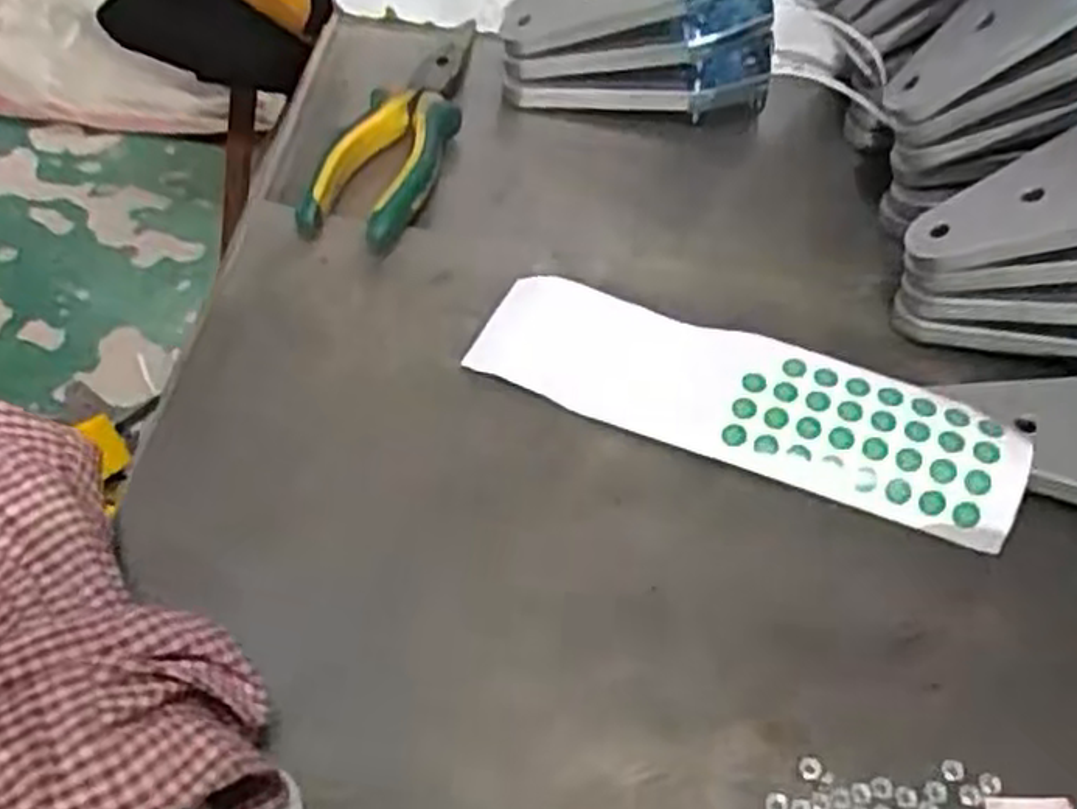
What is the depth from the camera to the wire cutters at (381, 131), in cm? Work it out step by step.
Edge pixels: (474, 30), (366, 241)
True span across the line of sight ≈ 11.9 cm
Span in the image = √((474 − 366)² + (241 − 30)²) = 237 px
Focal length ≈ 1010 px
Distance = focal length × true span / span in the image = 1010 × 11.9 / 237 = 50.7 cm
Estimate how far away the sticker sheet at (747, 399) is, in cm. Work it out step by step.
Edge pixels: (491, 313), (1023, 496)
True span across the line of sight ≈ 23.0 cm
Span in the image = √((1023 − 491)² + (496 − 313)²) = 563 px
Distance = focal length × true span / span in the image = 1010 × 23.0 / 563 = 41.3 cm
